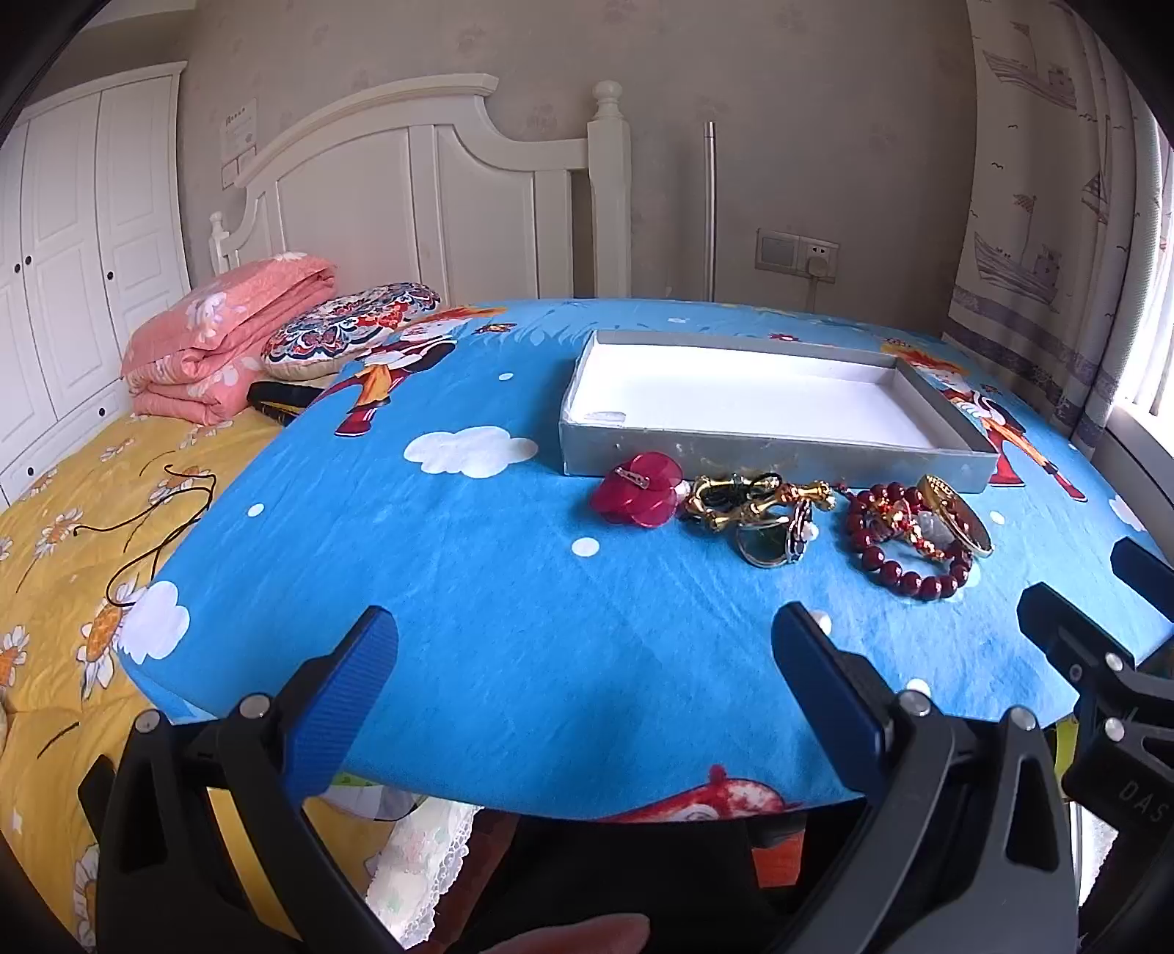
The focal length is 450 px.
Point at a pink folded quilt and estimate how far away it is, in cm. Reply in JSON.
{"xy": [221, 338], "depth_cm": 72.2}
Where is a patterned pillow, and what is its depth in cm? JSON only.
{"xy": [353, 331], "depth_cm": 65.9}
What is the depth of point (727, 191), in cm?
75.3
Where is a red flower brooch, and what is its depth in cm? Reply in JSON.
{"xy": [637, 490], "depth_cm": 21.2}
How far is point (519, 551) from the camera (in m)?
0.211
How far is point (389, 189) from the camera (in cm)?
88.6
